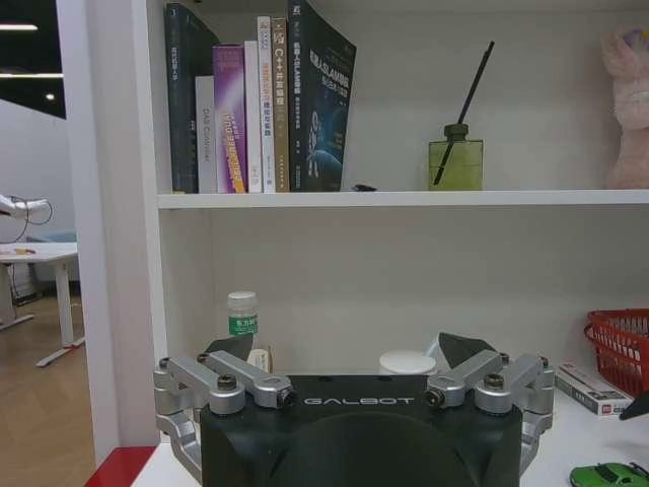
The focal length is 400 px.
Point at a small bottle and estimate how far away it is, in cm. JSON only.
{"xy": [241, 301], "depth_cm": 56.1}
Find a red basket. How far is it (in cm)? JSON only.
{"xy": [619, 334], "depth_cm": 67.4}
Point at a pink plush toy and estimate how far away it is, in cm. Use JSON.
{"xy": [625, 51], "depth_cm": 64.7}
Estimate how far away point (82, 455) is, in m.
1.751
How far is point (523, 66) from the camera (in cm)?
72.7
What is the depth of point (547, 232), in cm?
76.6
